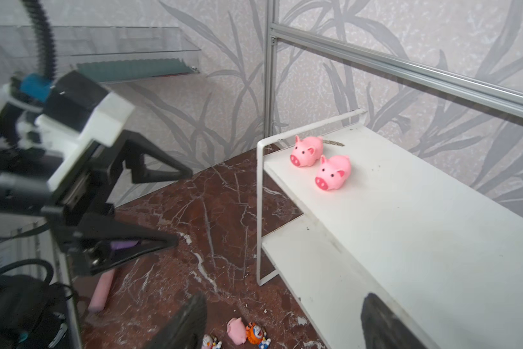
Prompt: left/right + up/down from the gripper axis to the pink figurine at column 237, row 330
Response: 81 millimetres left, then 338 millimetres down

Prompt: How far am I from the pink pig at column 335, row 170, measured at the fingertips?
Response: 161 millimetres

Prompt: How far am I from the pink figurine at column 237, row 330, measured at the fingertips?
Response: 393 millimetres

